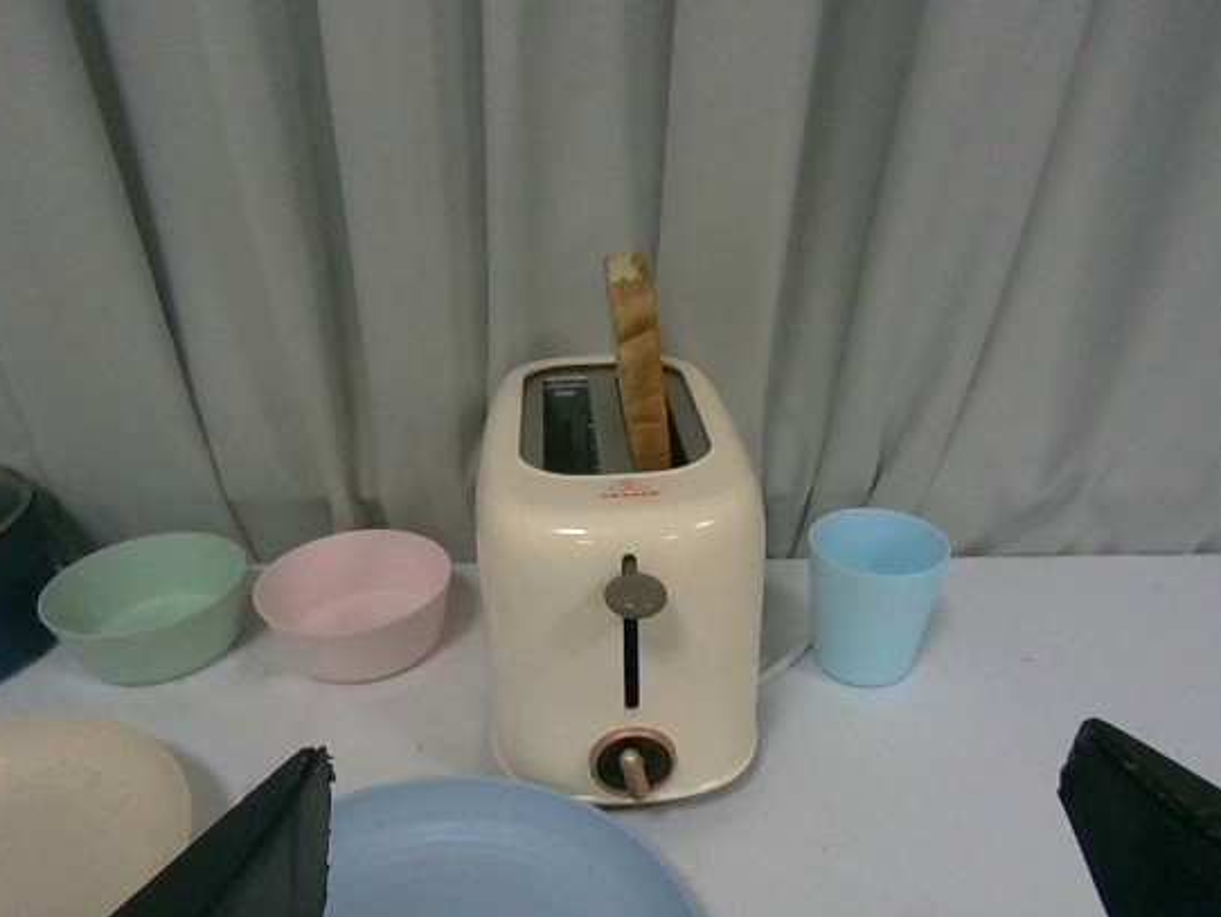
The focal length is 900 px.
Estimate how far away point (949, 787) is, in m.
0.44
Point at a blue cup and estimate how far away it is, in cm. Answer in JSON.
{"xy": [866, 629], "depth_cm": 48.5}
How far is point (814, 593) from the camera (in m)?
0.50
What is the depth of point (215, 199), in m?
0.49
